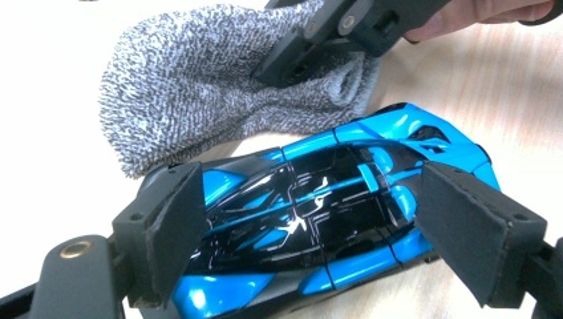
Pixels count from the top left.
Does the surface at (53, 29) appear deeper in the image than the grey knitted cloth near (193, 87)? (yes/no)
yes
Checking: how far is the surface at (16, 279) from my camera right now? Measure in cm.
about 13.0 cm
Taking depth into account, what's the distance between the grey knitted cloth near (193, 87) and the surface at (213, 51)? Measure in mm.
about 23 mm
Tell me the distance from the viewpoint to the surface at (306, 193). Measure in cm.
about 9.2 cm
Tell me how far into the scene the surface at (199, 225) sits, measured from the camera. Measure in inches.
about 3.3 in
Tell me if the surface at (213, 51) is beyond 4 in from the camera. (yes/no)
yes
